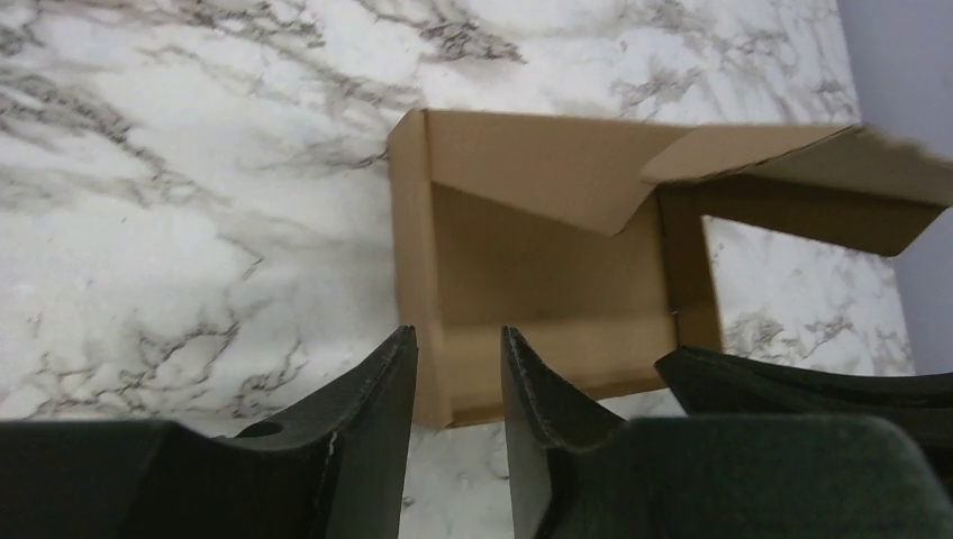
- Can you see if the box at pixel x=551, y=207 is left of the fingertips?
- no
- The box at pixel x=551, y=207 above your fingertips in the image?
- Yes.
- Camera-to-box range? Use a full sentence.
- The camera is separated from the box by 14 cm.
